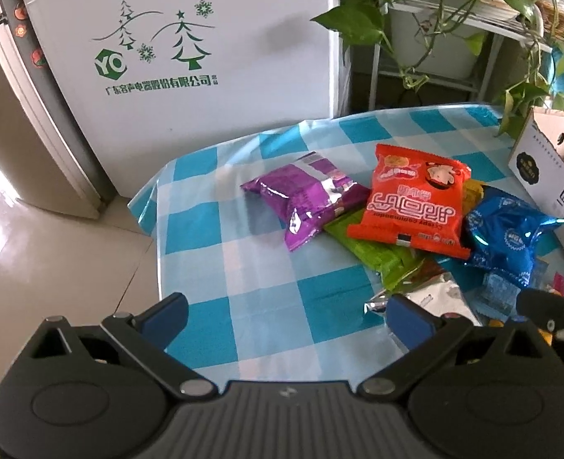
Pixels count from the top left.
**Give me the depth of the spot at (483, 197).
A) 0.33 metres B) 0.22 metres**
B

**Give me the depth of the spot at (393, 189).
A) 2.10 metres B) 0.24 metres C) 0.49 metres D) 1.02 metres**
B

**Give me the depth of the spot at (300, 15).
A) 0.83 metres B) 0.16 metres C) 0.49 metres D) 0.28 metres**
D

